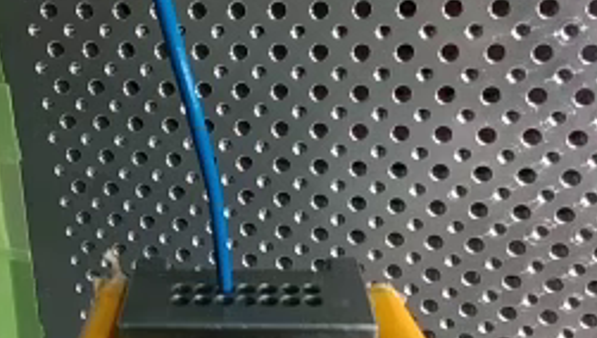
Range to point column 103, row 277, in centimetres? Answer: approximately 42.6 centimetres
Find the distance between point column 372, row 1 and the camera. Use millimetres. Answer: approximately 340 millimetres
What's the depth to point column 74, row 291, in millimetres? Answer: approximately 438 millimetres
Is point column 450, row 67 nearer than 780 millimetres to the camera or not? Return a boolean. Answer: true
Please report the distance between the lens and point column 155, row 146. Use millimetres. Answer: approximately 389 millimetres
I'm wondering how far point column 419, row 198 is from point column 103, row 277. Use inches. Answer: approximately 7.7 inches
